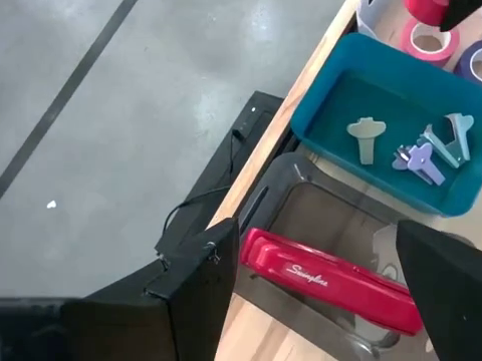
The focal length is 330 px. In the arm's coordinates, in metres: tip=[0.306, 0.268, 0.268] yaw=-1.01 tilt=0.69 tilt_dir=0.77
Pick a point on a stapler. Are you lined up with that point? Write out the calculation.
Stapler: pixel (328, 294)
Going straight down, the gripper lands at: (339, 270)
Gap right in the image ≈ -0.011 m
Gap up in the image ≈ -0.019 m
Image right, in the arm's axes = (cos(yaw), sin(yaw)) = (cos(-1.01), sin(-1.01)) = (0.532, -0.847)
Image up, in the arm's axes = (-sin(yaw), cos(yaw)) = (0.847, 0.532)
Move = gap right * image right + gap up * image up = -0.011 * (0.532, -0.847) + (-0.019) * (0.847, 0.532) = (-0.022, -0.001) m
Goal = tip + move = (0.306, 0.268) + (-0.022, -0.001) = (0.284, 0.267) m
Length of the move = sqrt((-0.022)^2 + (-0.001)^2) = 0.022 m
Lined up (within 0.02 m)? 0.022 >= 0.02, so no
